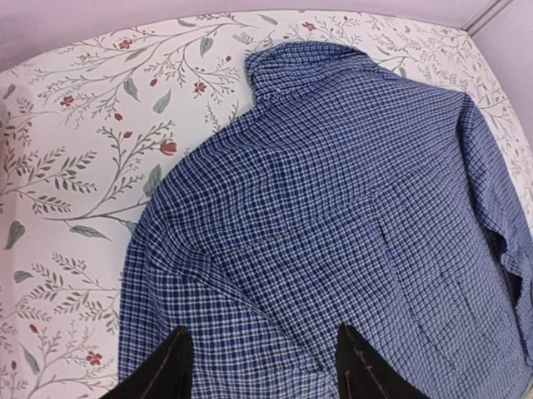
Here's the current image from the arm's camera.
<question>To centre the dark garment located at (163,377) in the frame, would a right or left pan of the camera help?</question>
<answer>Left.</answer>
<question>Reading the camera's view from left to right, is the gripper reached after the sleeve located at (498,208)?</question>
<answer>No.</answer>
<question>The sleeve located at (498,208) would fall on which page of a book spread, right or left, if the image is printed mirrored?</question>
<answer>Left.</answer>
